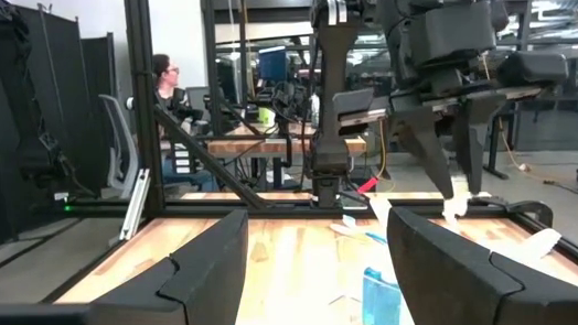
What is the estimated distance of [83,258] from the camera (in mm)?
666

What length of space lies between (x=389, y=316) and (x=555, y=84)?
10.32 inches

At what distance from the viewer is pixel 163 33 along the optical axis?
3.460 m

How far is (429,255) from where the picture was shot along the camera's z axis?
0.281ft

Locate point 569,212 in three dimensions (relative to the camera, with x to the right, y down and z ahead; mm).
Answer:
(2246, 398, 2827)

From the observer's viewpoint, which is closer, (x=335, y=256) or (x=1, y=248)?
(x=335, y=256)

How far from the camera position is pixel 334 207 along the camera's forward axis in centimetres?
74.5

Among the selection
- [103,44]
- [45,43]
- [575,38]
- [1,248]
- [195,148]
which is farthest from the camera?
[575,38]

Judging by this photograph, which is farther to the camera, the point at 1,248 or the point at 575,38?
the point at 575,38

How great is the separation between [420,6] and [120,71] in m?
3.709

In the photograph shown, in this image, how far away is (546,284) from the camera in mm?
63

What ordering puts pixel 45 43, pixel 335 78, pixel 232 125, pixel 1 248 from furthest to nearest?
pixel 45 43
pixel 1 248
pixel 232 125
pixel 335 78

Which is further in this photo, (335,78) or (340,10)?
(335,78)

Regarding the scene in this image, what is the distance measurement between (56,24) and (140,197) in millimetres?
3100

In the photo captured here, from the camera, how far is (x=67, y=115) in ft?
10.073

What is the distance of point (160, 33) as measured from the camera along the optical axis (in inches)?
136.16

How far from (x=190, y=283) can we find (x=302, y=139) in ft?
4.928

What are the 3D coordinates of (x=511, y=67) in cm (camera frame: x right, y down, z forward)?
(17.7, -7.5, 28.3)

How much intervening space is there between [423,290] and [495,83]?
0.852 ft

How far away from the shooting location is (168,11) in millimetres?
3436

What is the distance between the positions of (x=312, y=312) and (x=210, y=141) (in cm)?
153.7

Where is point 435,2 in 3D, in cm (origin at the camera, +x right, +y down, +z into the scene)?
(11.9, -13.1, 29.3)

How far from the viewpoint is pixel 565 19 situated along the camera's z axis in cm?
390.2
